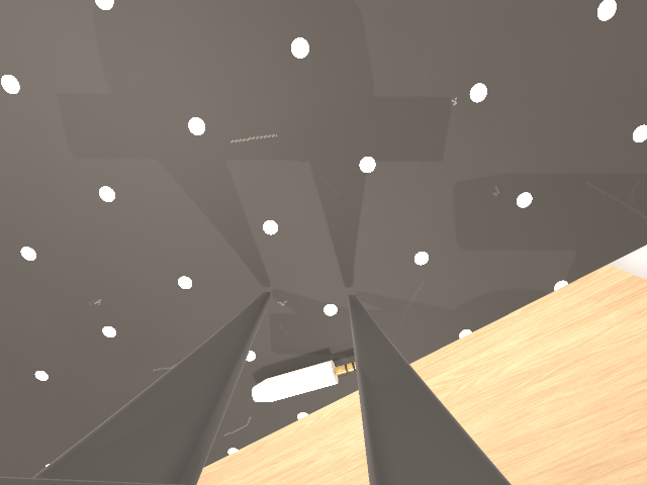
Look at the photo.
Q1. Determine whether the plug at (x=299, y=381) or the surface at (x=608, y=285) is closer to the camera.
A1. plug at (x=299, y=381)

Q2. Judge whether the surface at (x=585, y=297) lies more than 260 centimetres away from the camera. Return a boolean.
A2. false

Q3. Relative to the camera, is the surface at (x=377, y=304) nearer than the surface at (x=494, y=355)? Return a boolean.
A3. true

